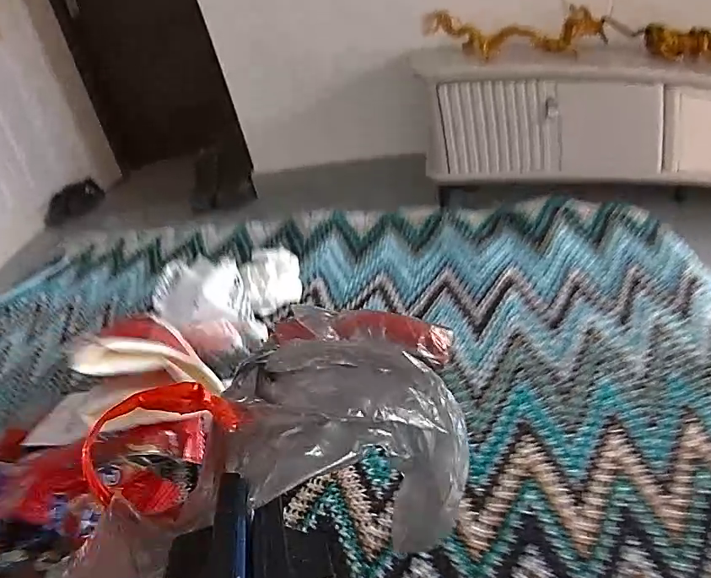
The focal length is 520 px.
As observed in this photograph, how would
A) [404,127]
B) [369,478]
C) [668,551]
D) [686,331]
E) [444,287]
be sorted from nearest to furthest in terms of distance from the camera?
[668,551]
[369,478]
[686,331]
[444,287]
[404,127]

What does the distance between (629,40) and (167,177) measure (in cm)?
195.4

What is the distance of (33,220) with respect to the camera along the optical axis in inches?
81.98

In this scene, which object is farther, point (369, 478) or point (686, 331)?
point (686, 331)

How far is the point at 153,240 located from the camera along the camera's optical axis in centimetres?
46.4

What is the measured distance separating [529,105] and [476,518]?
3.903 feet

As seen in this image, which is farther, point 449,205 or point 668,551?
point 449,205

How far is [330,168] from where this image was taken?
65.96 inches

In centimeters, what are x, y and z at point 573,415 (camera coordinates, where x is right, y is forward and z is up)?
(10.8, 23.3, -5.7)

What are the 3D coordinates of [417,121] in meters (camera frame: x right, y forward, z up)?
(0.202, 1.515, 0.502)

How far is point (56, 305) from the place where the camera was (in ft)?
1.334

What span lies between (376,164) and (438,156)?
13.88 inches

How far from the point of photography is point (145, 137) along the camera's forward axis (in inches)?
94.16

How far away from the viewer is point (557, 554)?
0.177 meters

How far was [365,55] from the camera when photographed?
1431mm

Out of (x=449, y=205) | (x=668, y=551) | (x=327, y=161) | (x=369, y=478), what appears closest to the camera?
(x=668, y=551)

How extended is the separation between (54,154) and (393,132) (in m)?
1.690

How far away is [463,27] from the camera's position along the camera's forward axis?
49.19 inches

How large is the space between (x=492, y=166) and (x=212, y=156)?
109.2 cm

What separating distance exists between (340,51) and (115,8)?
1.329 m

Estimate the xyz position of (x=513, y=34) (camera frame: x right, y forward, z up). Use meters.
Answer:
(0.453, 1.250, 0.688)

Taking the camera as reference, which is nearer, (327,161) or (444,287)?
(444,287)

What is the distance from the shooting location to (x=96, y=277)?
17.11 inches
